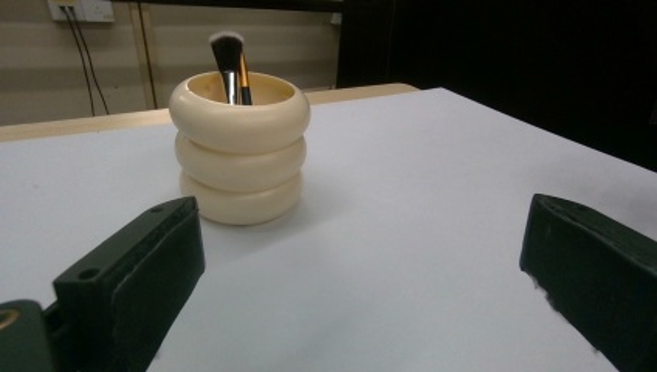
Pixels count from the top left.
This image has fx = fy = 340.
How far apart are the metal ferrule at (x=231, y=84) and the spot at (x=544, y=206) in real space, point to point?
approx 241 mm

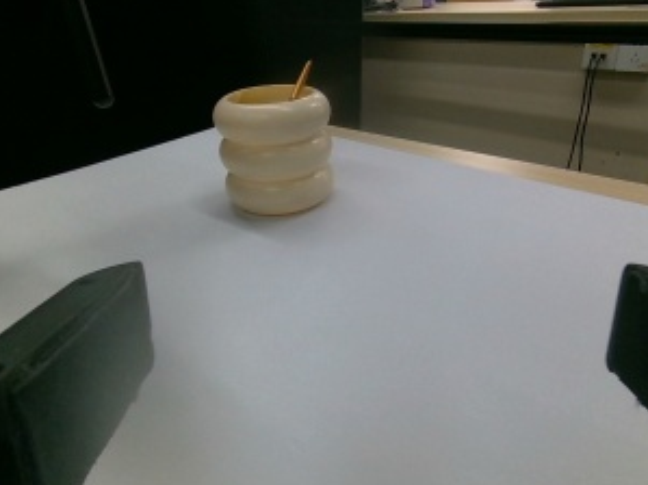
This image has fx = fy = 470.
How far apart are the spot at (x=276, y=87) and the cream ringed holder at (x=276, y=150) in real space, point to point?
approx 91 mm

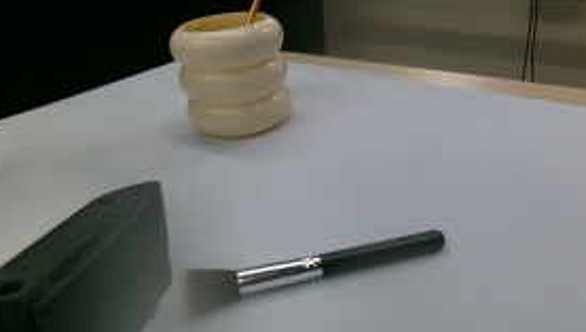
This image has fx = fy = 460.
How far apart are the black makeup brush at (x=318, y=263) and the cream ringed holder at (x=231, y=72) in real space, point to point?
approx 215 mm

